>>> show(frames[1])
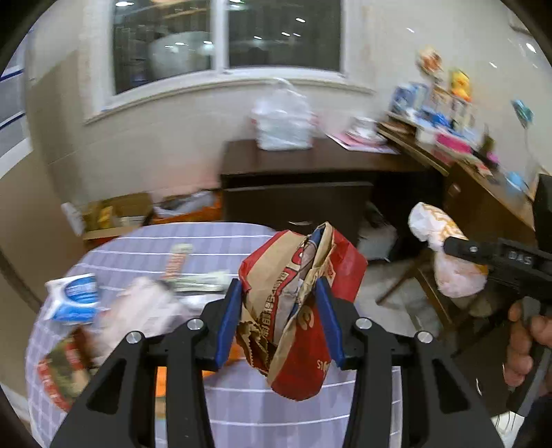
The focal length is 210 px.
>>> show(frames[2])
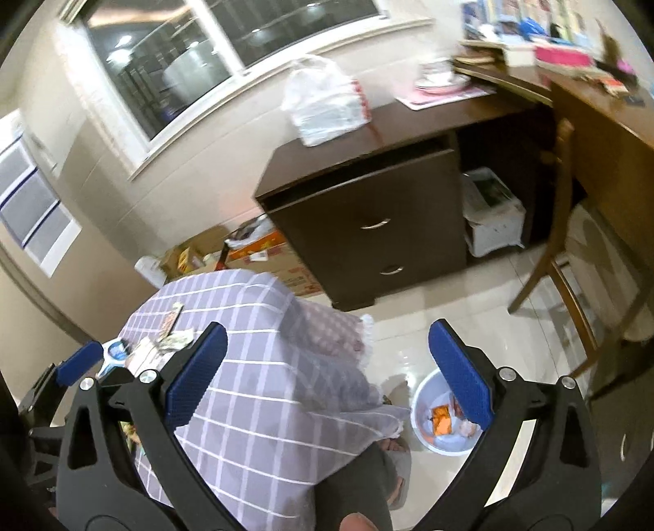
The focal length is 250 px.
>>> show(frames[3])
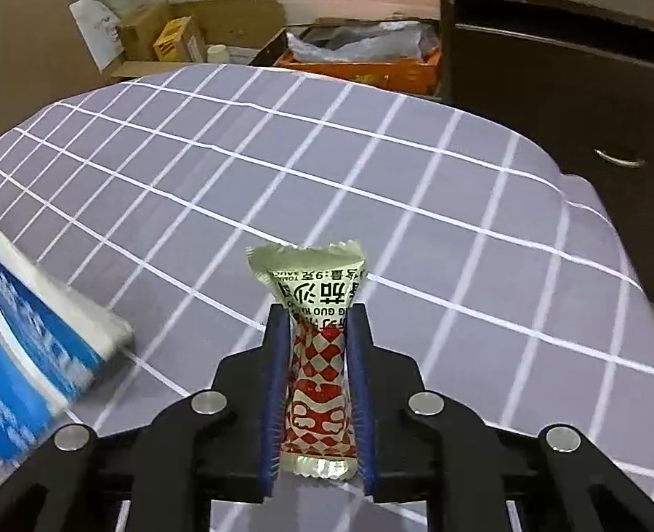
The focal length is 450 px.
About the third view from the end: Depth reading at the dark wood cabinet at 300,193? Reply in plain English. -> The dark wood cabinet at 300,193 is at a depth of 0.742 metres.
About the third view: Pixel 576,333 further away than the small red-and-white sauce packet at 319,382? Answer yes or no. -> yes
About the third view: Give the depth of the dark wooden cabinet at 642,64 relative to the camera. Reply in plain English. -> The depth of the dark wooden cabinet at 642,64 is 0.417 metres.
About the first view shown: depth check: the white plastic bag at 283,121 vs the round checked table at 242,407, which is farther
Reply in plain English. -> When the white plastic bag at 283,121 and the round checked table at 242,407 are compared by camera distance, the farther is the white plastic bag.
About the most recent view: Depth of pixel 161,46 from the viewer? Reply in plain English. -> Measured from the camera, pixel 161,46 is 1.045 metres away.
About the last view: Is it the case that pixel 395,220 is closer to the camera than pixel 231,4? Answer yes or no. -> yes
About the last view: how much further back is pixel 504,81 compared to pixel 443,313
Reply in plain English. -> Relative to pixel 443,313, pixel 504,81 is further back by 0.376 metres.
